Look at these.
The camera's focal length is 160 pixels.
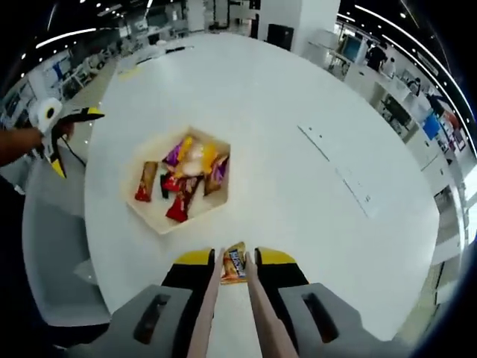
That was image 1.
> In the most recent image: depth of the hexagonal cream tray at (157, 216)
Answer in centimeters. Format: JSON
{"estimate_cm": 24.4}
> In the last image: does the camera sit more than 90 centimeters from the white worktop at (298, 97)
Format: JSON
{"estimate": false}
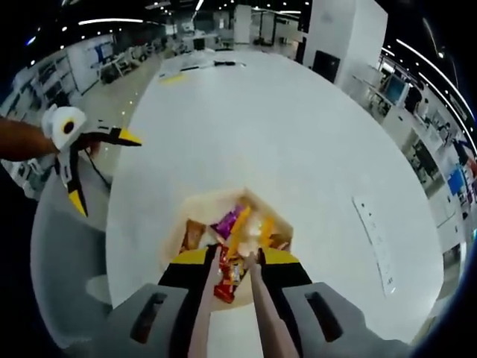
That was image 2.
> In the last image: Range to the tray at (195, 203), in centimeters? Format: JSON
{"estimate_cm": 27.5}
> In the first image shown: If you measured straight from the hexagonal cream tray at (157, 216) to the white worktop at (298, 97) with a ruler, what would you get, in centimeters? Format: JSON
{"estimate_cm": 53.0}
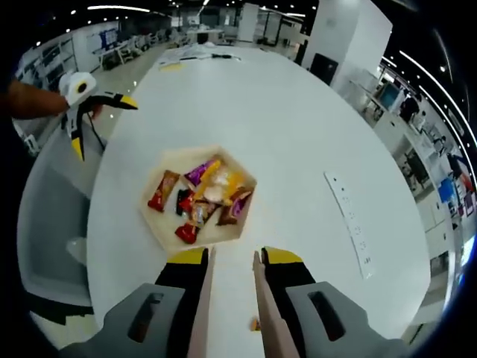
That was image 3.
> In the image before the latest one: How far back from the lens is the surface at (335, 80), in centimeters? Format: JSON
{"estimate_cm": 182.0}
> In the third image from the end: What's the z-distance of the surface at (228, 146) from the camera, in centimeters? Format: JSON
{"estimate_cm": 28.6}
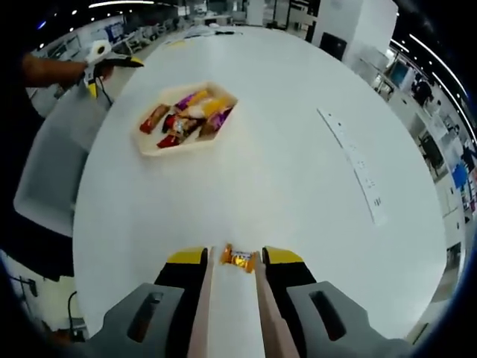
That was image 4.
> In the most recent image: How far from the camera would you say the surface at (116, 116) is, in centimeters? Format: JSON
{"estimate_cm": 31.6}
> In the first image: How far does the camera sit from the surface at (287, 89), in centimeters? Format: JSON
{"estimate_cm": 47.5}
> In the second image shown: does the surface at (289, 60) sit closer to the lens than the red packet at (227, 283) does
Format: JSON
{"estimate": false}
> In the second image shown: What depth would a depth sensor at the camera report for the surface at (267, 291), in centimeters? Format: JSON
{"estimate_cm": 6.1}
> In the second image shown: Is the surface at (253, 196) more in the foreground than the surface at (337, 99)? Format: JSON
{"estimate": true}
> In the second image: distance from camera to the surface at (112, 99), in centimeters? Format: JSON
{"estimate_cm": 260.4}
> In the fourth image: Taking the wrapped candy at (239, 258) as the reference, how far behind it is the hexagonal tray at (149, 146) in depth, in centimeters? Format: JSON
{"estimate_cm": 8.1}
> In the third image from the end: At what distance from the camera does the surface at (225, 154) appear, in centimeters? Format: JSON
{"estimate_cm": 37.3}
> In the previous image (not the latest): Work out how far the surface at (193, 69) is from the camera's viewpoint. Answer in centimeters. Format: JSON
{"estimate_cm": 66.9}
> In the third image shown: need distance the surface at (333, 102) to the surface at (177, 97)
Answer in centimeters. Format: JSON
{"estimate_cm": 77.1}
